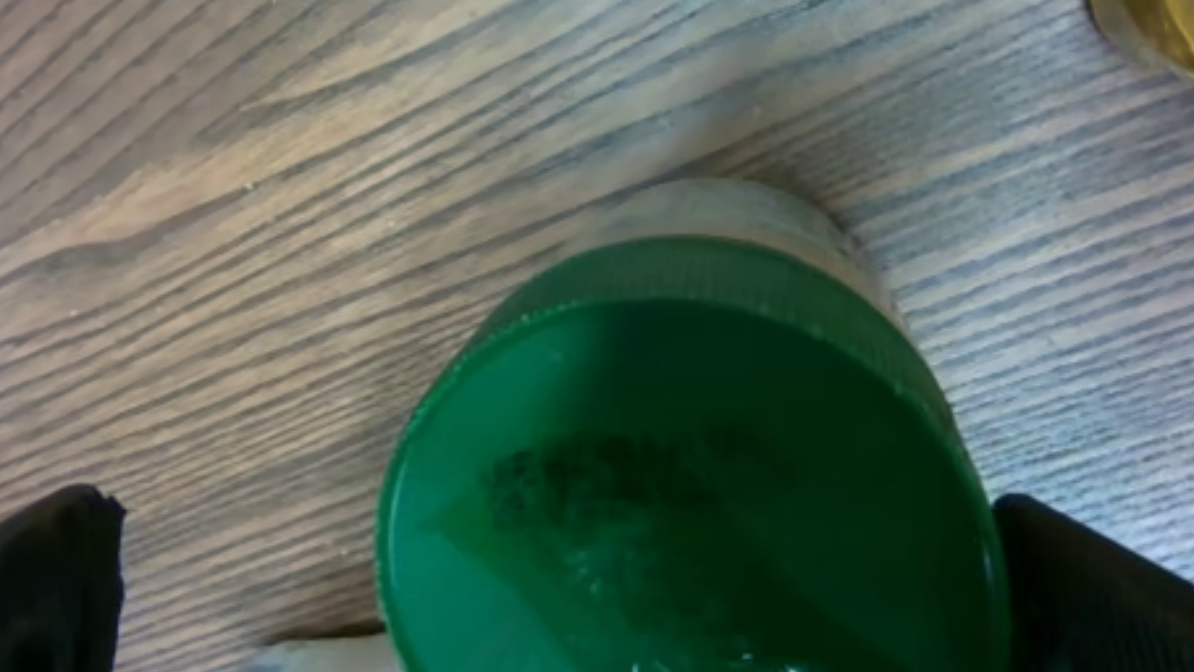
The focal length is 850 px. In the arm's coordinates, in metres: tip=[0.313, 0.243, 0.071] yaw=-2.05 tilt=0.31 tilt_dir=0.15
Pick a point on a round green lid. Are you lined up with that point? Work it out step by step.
Round green lid: at (696, 463)
Spot straight below the gripper: (568, 533)
Offset right in the picture: about 0.015 m
Offset up in the picture: about 0.013 m
Picture right, in the arm's axes = (cos(yaw), sin(yaw)) = (cos(-2.05), sin(-2.05)) = (-0.461, -0.887)
Picture up, in the arm's axes = (-sin(yaw), cos(yaw)) = (0.887, -0.461)
Move = offset right * picture right + offset up * picture up = 0.015 * (-0.461, -0.887) + 0.013 * (0.887, -0.461) = (0.005, -0.019) m
Goal = tip + move = (0.313, 0.243) + (0.005, -0.019) = (0.318, 0.224) m
Distance to move = sqrt(0.005^2 + (-0.019)^2) = 0.01965 m
Lined up (within 0.02 m)? 0.01965 < 0.02, so yes
